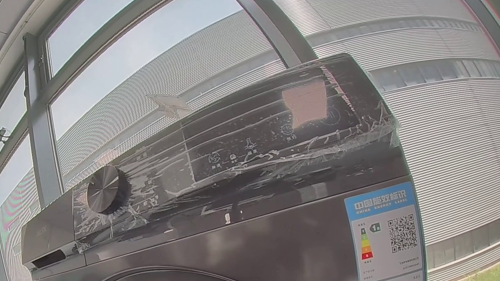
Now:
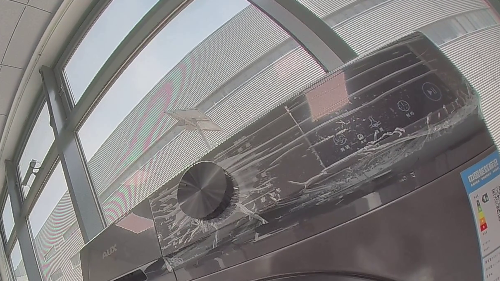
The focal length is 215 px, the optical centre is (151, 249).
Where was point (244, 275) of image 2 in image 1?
[131, 264]
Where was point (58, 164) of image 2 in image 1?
[27, 136]
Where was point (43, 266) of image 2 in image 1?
[3, 238]
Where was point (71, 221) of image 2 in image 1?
[34, 195]
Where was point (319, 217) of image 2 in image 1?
[187, 224]
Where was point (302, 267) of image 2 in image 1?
[173, 264]
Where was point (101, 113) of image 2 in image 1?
[75, 90]
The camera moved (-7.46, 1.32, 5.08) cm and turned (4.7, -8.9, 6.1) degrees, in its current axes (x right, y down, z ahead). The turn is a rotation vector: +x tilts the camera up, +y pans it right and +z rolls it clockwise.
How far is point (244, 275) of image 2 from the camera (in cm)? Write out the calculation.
Match in image 1: (131, 264)
Lens distortion: too large to triangulate
Estimated depth ≈ 20.5 cm
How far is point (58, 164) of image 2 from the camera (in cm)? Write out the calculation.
Match in image 1: (27, 136)
Lens distortion: too large to triangulate
Estimated depth ≈ 179.4 cm
